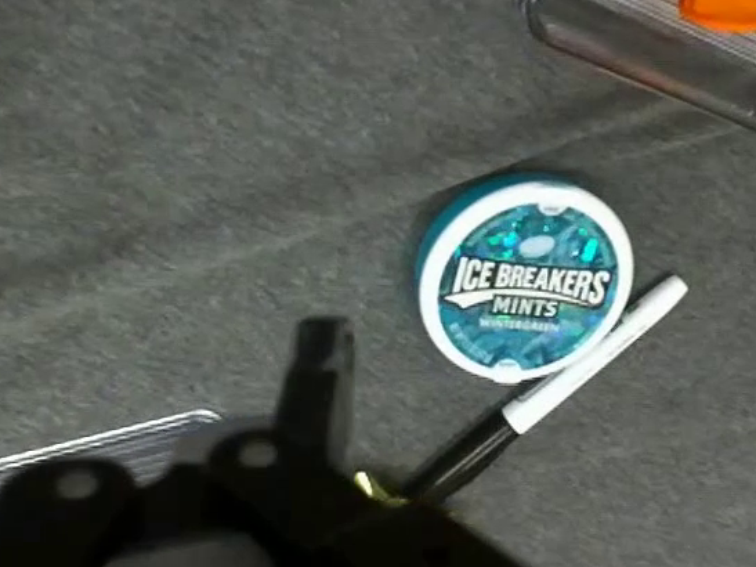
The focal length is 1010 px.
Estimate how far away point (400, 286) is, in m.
0.370
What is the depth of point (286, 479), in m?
0.110
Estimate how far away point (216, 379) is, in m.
0.369
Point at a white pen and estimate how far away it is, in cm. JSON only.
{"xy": [459, 462], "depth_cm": 40.5}
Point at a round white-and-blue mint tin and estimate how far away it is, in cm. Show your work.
Pixel: (527, 255)
Opposite edges: (430, 335), (614, 213)
Size in pixels = √((614 - 430)² + (335 - 213)²) = 221 px
Actual size ≈ 7.8 cm
Distance from the camera = focal length · actual size / size in pixels = 1010 · 7.8 / 221 = 35.6 cm
